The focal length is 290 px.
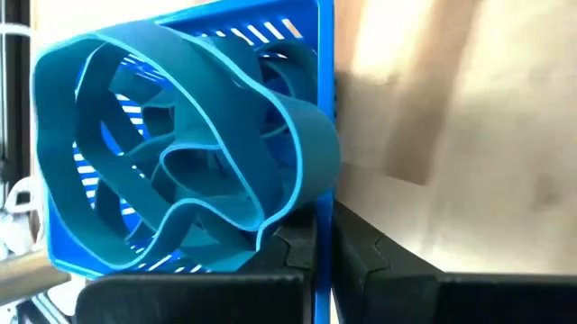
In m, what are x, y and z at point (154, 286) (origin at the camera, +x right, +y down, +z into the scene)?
(-0.016, 0.015, 0.035)

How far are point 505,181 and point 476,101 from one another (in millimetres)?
32

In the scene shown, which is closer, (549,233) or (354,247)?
(354,247)

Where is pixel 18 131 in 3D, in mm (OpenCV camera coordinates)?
(-307, -37, 327)

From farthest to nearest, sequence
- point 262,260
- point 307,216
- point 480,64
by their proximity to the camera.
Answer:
point 480,64 > point 307,216 > point 262,260

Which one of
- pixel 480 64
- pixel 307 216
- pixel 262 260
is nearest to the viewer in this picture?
pixel 262 260

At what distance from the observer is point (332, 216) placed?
8.7 centimetres

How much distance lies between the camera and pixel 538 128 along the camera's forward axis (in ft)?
0.335

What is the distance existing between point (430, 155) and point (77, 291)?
1.022ft

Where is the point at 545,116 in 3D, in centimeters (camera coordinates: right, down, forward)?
(8.9, -1.7, 10.1)

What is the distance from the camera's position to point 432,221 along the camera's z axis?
4.81 inches

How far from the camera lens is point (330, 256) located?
0.275ft

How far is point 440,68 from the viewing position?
0.383 feet

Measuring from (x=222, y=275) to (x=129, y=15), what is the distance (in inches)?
9.81

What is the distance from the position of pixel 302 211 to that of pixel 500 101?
8.5cm

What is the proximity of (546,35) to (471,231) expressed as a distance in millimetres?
75

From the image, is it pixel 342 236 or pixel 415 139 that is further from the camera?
pixel 415 139

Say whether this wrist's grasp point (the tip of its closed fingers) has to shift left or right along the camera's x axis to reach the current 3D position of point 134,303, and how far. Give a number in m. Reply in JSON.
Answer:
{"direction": "left", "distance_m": 0.029}

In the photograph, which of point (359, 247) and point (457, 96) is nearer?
point (359, 247)

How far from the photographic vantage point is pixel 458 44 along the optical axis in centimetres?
11.3

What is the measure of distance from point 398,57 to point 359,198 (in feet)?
0.214

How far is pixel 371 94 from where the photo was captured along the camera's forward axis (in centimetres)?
13.2

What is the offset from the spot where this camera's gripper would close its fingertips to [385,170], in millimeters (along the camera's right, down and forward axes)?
(32, -16, 21)

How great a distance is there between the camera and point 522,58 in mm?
103

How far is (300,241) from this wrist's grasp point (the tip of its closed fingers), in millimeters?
39

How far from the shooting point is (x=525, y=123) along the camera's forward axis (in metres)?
0.104

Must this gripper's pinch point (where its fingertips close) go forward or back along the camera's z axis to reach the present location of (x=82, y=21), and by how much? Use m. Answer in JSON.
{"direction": "forward", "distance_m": 0.145}
